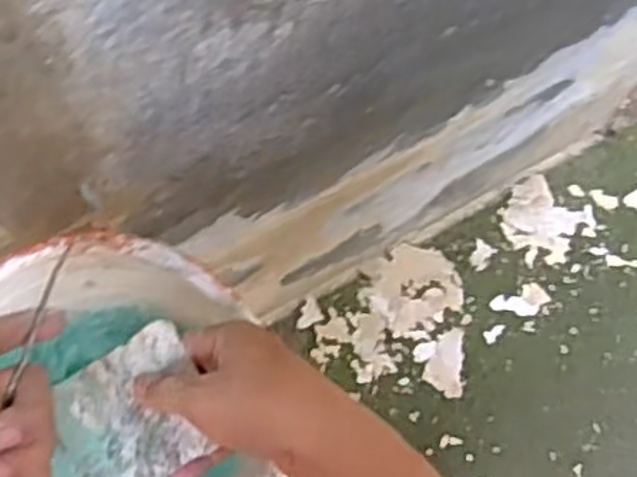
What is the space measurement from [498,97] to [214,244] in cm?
40.2

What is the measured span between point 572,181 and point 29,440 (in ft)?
4.305

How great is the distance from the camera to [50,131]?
1.866 ft

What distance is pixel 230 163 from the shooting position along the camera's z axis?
0.791m

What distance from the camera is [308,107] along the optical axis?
2.530 ft

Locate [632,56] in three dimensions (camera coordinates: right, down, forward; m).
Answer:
(0.442, -0.263, 1.251)

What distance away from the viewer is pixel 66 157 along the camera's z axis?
60.9 centimetres

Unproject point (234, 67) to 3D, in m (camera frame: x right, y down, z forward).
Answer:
(-0.065, -0.130, 0.632)

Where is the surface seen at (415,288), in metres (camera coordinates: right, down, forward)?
(0.156, 0.081, 1.454)

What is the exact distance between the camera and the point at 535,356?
1.441 m

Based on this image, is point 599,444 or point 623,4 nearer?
point 623,4

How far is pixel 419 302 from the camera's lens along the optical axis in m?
1.451

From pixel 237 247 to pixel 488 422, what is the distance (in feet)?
1.966

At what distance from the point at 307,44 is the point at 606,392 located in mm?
995

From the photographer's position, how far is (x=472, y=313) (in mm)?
1447

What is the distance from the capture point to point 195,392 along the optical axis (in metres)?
0.444

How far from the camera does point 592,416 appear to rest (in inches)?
56.31

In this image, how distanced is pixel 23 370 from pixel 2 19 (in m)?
0.194

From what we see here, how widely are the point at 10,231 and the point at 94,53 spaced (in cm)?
20.8
